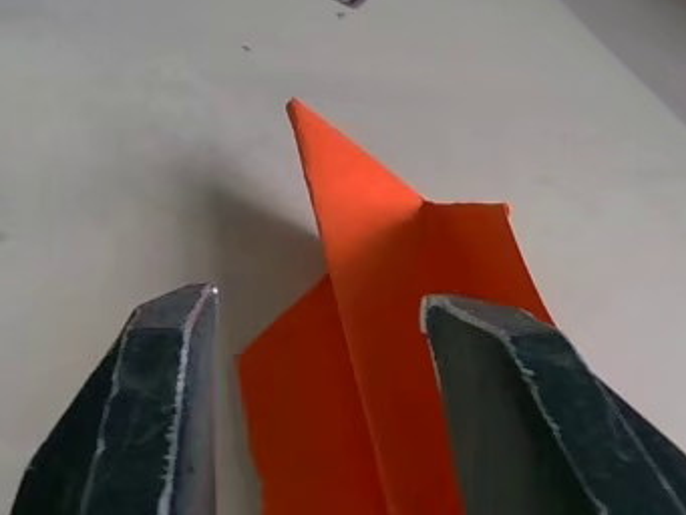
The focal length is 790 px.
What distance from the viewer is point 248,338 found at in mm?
183

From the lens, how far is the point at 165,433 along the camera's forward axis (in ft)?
0.22

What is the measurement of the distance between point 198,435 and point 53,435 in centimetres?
1.3

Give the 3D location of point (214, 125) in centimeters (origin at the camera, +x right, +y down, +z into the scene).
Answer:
(-3.8, -3.9, 23.0)

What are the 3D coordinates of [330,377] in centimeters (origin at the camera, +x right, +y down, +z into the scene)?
(-0.3, 2.5, 16.7)

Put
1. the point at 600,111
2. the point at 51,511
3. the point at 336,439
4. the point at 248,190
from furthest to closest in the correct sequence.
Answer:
1. the point at 600,111
2. the point at 248,190
3. the point at 336,439
4. the point at 51,511

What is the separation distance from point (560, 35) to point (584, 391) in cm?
30.0

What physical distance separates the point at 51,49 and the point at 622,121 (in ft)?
0.69

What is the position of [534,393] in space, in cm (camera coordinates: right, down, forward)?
(1.7, 1.2, 7.3)

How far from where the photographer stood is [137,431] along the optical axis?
0.07 metres

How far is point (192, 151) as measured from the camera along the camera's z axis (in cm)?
22.0

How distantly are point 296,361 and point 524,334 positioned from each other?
0.10 m

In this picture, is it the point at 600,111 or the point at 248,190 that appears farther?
the point at 600,111

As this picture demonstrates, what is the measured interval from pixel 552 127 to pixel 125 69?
0.15 meters

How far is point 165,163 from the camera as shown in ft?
0.70

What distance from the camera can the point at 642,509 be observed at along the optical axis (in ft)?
0.21

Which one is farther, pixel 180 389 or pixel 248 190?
pixel 248 190

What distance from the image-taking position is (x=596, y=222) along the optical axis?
25.2 centimetres

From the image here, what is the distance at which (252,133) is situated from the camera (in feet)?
0.76

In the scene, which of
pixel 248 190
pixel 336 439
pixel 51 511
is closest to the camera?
pixel 51 511

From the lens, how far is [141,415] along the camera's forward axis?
68 mm

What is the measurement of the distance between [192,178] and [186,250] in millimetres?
27
